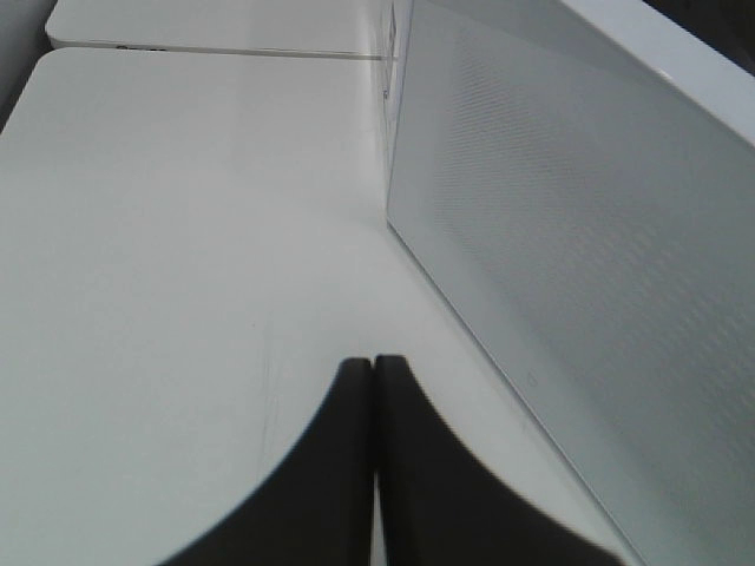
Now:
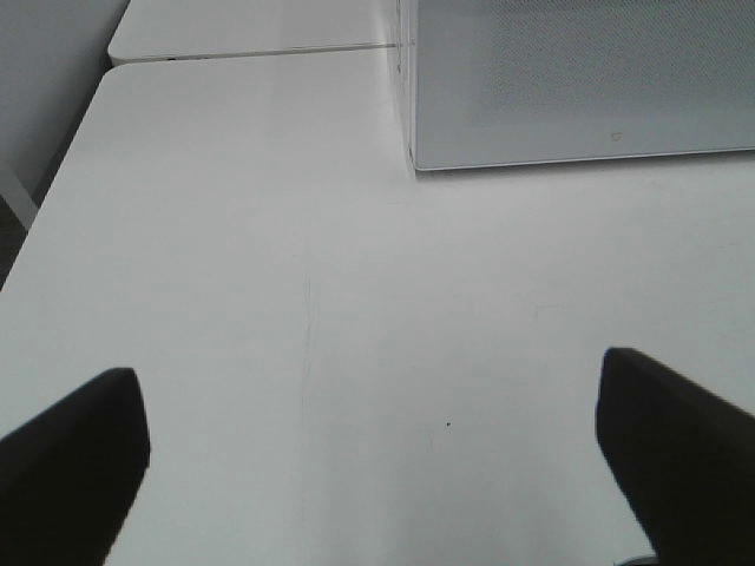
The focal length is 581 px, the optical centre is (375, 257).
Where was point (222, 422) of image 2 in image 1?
[154, 548]
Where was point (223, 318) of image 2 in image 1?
[163, 404]
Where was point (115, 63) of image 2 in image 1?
[54, 44]
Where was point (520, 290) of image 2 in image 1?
[504, 392]
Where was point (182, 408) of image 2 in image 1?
[107, 525]
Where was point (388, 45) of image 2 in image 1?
[373, 57]
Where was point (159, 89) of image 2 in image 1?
[106, 84]
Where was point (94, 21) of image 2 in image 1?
out of view
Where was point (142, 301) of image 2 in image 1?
[66, 373]
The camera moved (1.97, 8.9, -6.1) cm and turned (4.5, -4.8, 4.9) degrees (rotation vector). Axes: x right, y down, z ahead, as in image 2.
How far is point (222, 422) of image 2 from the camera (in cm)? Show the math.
Same point in image 1: (154, 548)
Lens distortion: small
With the camera's turn undone = (154, 548) rotated by (-4.5, 4.8, -4.9) degrees = (227, 615)
Shift in y = 615 - 422 = 193 px
Pixels from centre = 615 - 257 = 358 px
Depth = (focal length * move down - pixels from centre * move ahead) / shift = (581 * 8.9 - 358 * (-6.1)) / 193 = (5170.9 - (-2183.8)) / 193 = 7354.7 / 193 = 38.1 cm
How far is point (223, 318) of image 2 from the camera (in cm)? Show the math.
Same point in image 1: (163, 404)
Lens distortion: small
With the camera's turn undone = (163, 404) rotated by (-4.5, 4.8, -4.9) degrees = (227, 465)
Shift in y = 465 - 318 = 147 px
Pixels from centre = 465 - 257 = 208 px
Depth = (focal length * move down - pixels from centre * move ahead) / shift = (581 * 8.9 - 208 * (-6.1)) / 147 = (5170.9 - (-1268.8)) / 147 = 6439.7 / 147 = 43.8 cm
